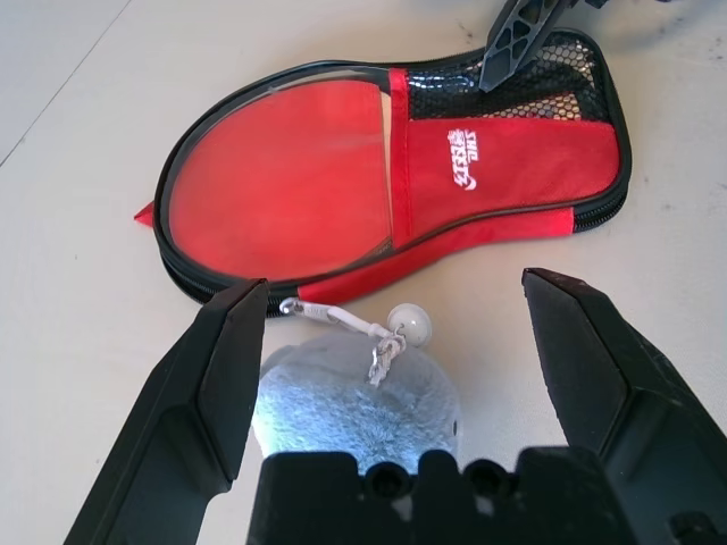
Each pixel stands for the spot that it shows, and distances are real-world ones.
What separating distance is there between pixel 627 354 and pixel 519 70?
0.232 meters

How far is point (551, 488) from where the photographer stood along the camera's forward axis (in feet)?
0.186

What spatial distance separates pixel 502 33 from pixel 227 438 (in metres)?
0.254

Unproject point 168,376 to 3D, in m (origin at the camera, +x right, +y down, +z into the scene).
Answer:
(-0.036, 0.019, 0.082)

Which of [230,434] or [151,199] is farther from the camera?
[151,199]

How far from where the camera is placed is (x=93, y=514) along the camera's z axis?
0.198 ft

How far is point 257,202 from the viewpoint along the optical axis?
0.886 feet

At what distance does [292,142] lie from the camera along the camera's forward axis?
28.9cm

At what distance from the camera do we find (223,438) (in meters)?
0.086

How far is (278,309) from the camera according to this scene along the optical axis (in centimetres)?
23.6

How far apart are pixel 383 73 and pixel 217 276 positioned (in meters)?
0.166

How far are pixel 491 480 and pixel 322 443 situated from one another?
0.332 ft

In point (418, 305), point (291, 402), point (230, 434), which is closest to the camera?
point (230, 434)

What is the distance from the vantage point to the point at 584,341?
89 mm

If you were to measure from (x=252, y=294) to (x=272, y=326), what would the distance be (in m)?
0.133

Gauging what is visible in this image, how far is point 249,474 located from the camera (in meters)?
0.210

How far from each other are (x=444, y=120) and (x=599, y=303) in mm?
191

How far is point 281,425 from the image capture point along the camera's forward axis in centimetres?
16.1

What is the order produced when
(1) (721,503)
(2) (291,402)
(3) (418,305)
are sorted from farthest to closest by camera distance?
(3) (418,305), (2) (291,402), (1) (721,503)

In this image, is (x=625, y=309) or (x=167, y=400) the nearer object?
(x=167, y=400)

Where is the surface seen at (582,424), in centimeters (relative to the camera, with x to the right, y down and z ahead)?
(4.4, 3.0, 8.9)

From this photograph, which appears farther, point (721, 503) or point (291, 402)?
point (291, 402)

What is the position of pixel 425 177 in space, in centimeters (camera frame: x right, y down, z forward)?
(3.4, -5.3, 24.5)
